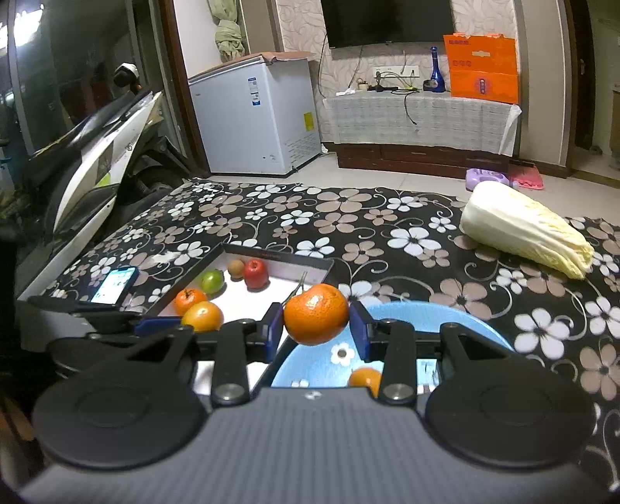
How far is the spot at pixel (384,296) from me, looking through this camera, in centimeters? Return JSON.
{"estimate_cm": 31.5}
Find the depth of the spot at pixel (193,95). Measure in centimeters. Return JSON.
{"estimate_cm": 196.7}
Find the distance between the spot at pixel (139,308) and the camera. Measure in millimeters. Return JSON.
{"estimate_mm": 356}
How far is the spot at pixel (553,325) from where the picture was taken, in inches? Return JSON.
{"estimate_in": 8.7}
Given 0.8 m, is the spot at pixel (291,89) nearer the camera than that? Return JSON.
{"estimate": false}
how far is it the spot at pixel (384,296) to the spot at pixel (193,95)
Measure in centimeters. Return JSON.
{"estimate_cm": 230.8}
